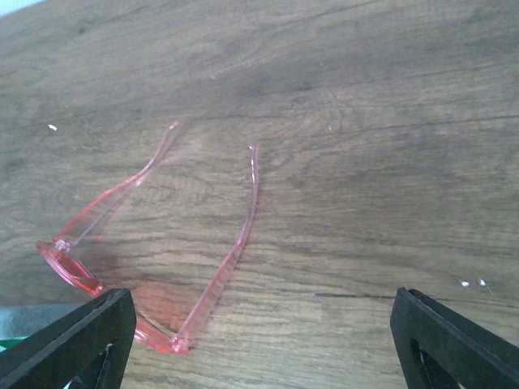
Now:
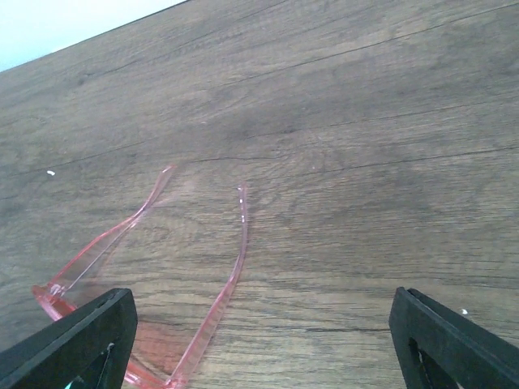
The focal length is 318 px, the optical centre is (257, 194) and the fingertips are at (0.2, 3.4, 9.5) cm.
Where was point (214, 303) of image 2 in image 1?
[221, 265]
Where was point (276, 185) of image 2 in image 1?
[289, 145]
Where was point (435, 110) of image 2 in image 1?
[466, 69]
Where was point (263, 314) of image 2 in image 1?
[271, 277]
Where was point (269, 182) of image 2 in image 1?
[282, 142]
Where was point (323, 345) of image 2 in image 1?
[331, 310]
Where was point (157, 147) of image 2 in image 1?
[163, 102]
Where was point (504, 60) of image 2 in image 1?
out of view
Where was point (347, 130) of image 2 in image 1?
[368, 89]
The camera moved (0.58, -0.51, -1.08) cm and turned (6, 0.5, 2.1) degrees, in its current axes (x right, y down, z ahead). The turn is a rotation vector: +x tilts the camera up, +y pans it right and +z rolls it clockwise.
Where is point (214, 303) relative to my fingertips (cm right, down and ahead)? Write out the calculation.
Same point in image 1: (221, 265)
Lens distortion: small
Without the rotation = (221, 265) rotated by (-6, -0.5, -2.1) degrees = (220, 302)
Disparity in x = 220 - 214 = 6 px, too small to triangulate
Estimated depth ≈ 23.2 cm
Right of the camera = (x - centre x) * depth / focal length = (214 - 257) * 23.2 / 318 = -3.1 cm
Down from the camera = (y - centre y) * depth / focal length = (303 - 194) * 23.2 / 318 = 8.0 cm
Offset = (right, down, depth) - fingertips = (-3.1, 8.0, 23.2) - (0.2, 3.4, 9.5) = (-3.3, 4.6, 13.7) cm
Is that point where the fingertips would close? no
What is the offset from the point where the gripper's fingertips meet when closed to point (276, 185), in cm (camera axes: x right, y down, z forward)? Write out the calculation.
Same point in image 1: (289, 145)
Lens distortion: small
Without the rotation = (289, 145) rotated by (-6, -0.5, -2.1) degrees = (285, 178)
Disparity in x = 285 - 276 = 9 px, too small to triangulate
Estimated depth ≈ 25.4 cm
Right of the camera = (x - centre x) * depth / focal length = (276 - 257) * 25.4 / 318 = 1.5 cm
Down from the camera = (y - centre y) * depth / focal length = (185 - 194) * 25.4 / 318 = -0.7 cm
Offset = (right, down, depth) - fingertips = (1.5, -0.7, 25.4) - (0.2, 3.4, 9.5) = (1.3, -4.1, 15.9) cm
Is that point where the fingertips would close? no
